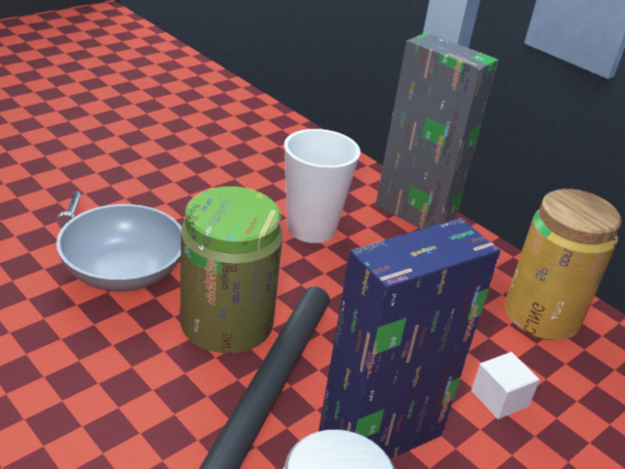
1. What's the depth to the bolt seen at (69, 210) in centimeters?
The bolt seen at (69, 210) has a depth from the camera of 75.5 cm.
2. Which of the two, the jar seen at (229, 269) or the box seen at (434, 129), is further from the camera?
Ranking the jar seen at (229, 269) and the box seen at (434, 129) by depth, the farther comes out as the box.
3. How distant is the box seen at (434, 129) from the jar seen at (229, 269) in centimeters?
The distance from the jar seen at (229, 269) to the box seen at (434, 129) is 28.5 cm.
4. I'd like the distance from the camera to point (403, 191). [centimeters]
From where the picture was taken, point (403, 191) is about 81.4 cm away.
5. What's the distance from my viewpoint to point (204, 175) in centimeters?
Seen from the camera, point (204, 175) lies at a depth of 86.0 cm.
